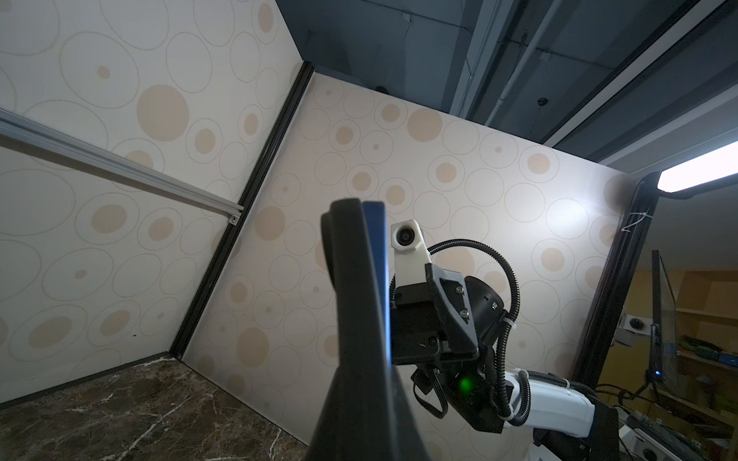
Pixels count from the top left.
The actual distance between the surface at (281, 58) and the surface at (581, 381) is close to 1125 millimetres.
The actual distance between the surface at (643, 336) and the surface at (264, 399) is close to 969 millimetres.
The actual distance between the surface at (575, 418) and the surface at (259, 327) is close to 738 millimetres.
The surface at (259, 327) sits 776 millimetres from the camera.
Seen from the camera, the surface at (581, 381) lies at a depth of 634 millimetres.
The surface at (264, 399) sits 744 millimetres from the camera.
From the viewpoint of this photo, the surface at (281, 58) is 768 millimetres away.
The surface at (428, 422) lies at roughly 687 millimetres from the camera.
